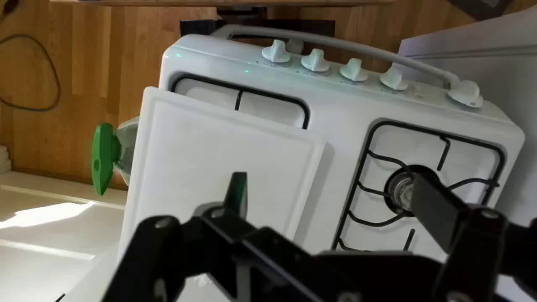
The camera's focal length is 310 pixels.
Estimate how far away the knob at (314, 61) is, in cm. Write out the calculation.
Real span ≈ 3.5 cm
Opposite edges: (304, 66), (323, 58)
Span in pixels = sqrt((323 - 304)^2 + (66 - 58)^2) = 21 px
Distance from the camera = focal length * real span / span in pixels = 310 * 3.5 / 21 = 51.7 cm
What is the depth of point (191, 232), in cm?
11.2
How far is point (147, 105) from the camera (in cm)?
47.3
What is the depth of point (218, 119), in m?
0.468
